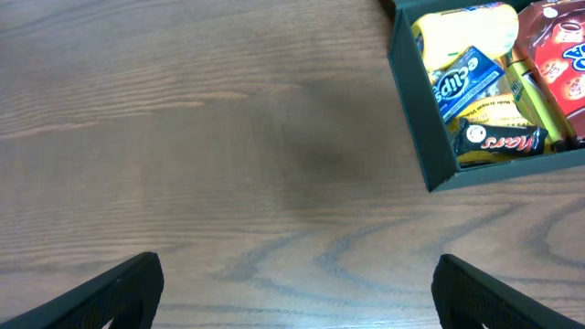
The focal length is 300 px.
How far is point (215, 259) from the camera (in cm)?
33.8
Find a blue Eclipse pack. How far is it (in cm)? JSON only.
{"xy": [473, 72], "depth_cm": 29.5}
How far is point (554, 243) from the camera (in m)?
0.289
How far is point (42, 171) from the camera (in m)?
0.412
